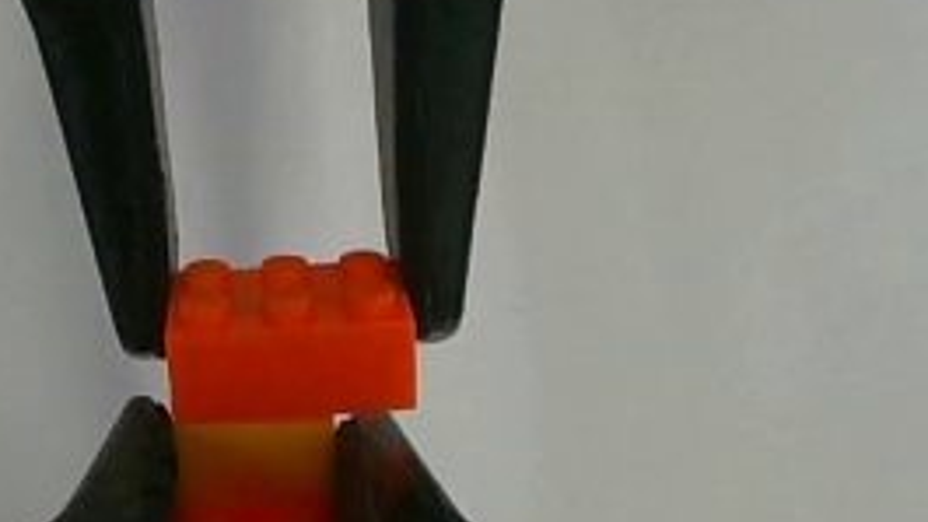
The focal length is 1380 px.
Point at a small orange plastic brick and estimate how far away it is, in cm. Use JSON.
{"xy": [281, 341], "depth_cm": 13.4}
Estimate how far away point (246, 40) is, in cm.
39.1
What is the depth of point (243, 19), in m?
0.393
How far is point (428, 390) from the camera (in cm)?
34.9
